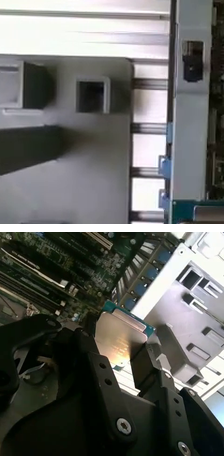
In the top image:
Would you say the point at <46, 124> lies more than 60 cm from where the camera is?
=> no
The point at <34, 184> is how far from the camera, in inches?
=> ~15.5 in
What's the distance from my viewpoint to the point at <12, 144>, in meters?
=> ~0.292 m
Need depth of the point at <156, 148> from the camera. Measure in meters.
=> ~0.376 m
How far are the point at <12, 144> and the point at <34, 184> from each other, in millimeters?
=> ~110 mm
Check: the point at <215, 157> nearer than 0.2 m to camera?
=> no
